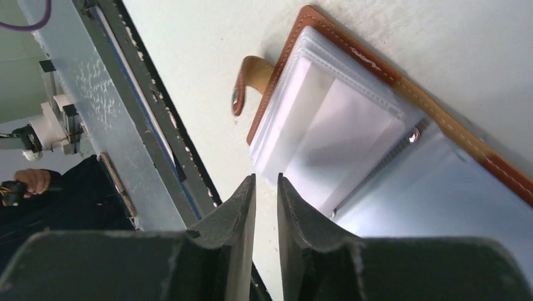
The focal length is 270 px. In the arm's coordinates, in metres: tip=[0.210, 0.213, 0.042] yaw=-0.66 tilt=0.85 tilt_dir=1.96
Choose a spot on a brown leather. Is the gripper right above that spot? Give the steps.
Brown leather: at (256, 68)
Going straight down, the gripper lands at: (287, 168)
Error right in the picture ≈ -0.030 m
Error up in the picture ≈ 0.052 m
Picture right, in the arm's axes = (cos(yaw), sin(yaw)) = (cos(-0.66), sin(-0.66)) = (0.790, -0.613)
Picture up, in the arm's axes = (-sin(yaw), cos(yaw)) = (0.613, 0.790)
Move = error right × picture right + error up × picture up = -0.030 × (0.790, -0.613) + 0.052 × (0.613, 0.790) = (0.008, 0.059) m
Target = tip + move = (0.210, 0.213) + (0.008, 0.059) = (0.218, 0.272) m
Distance to move = √(0.008² + 0.059²) = 0.060 m
Lined up (within 0.02 m)? 0.060 ≥ 0.02, so no
